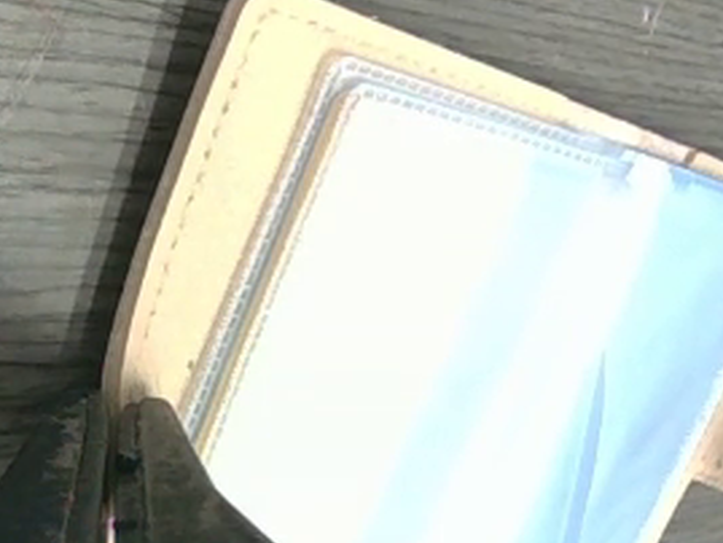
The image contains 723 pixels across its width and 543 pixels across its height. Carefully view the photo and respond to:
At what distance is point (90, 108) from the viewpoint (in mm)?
132

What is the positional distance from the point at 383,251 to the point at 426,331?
0.019 metres

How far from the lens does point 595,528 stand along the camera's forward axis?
0.769 ft

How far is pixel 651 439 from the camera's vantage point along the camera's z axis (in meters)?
0.236

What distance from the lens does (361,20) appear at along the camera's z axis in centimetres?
15.1

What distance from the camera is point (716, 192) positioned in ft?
0.737

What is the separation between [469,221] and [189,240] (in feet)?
0.162

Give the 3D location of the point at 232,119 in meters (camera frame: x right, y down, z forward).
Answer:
(-0.016, -0.019, 0.143)

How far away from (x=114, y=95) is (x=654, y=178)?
0.107 metres

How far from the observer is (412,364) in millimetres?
181

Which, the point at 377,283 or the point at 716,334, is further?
the point at 716,334

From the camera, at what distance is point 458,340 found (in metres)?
0.186

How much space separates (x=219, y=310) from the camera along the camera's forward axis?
151 millimetres

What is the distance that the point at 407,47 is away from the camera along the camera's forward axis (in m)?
0.158

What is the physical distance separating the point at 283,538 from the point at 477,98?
0.070m

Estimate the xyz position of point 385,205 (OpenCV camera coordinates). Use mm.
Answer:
(3, -9, 164)

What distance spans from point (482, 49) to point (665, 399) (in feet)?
0.297

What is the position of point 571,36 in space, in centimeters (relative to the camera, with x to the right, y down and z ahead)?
(3.1, -3.6, 18.9)

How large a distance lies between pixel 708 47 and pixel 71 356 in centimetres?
12.9
